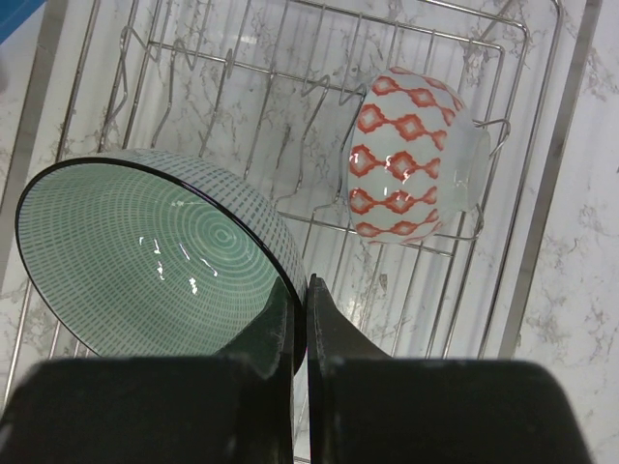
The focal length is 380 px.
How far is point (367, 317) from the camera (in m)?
0.33
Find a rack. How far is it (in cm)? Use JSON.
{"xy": [280, 70], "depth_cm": 32.5}
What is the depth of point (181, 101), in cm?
32.6
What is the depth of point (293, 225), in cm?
32.8
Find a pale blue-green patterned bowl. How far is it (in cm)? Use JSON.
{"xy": [151, 250], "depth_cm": 17.4}
